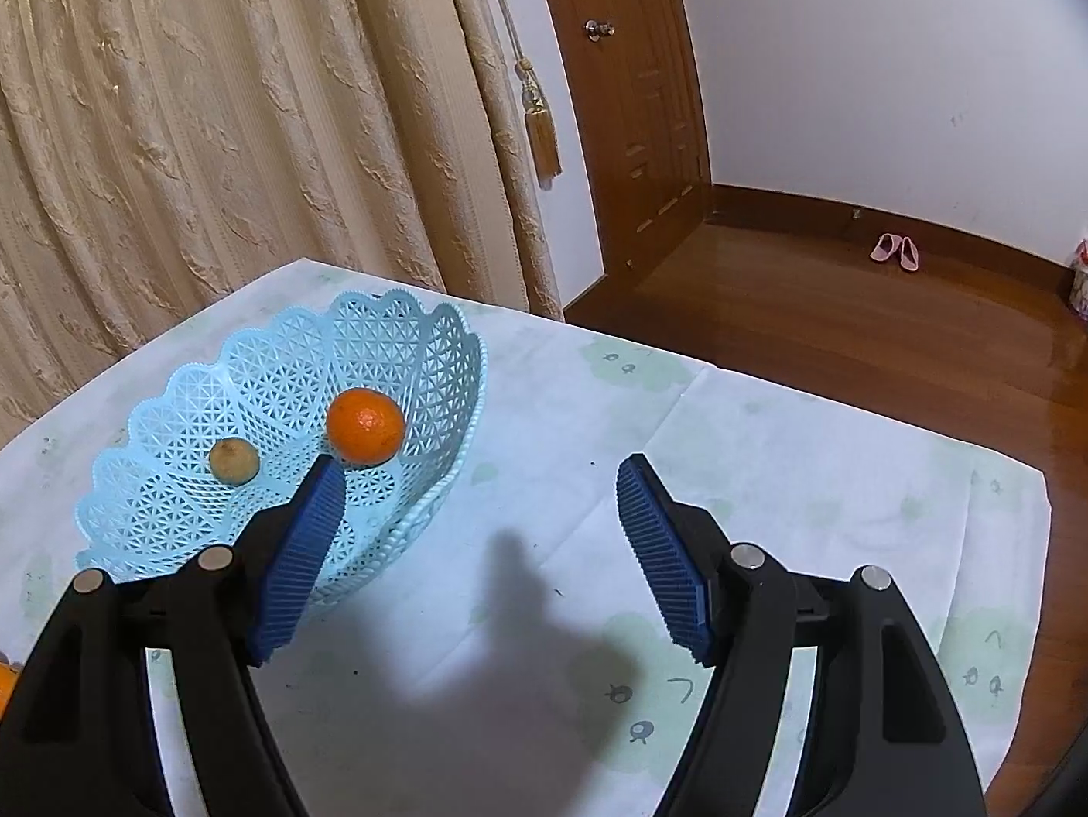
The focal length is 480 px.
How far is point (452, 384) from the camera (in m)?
0.216
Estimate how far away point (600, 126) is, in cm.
139.5
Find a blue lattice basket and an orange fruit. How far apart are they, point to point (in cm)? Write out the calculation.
Blue lattice basket: pixel (157, 506), depth ≈ 20.0 cm
Orange fruit: pixel (364, 419), depth ≈ 21.0 cm
Gap across the image ≈ 13.0 cm
Depth gap = 21.0 − 20.0 = 1.0 cm
Total distance = √(gap across the image² + depth gap²) = √(13.0² + 1.0²) = 13.0 cm
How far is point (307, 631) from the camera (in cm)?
15.5
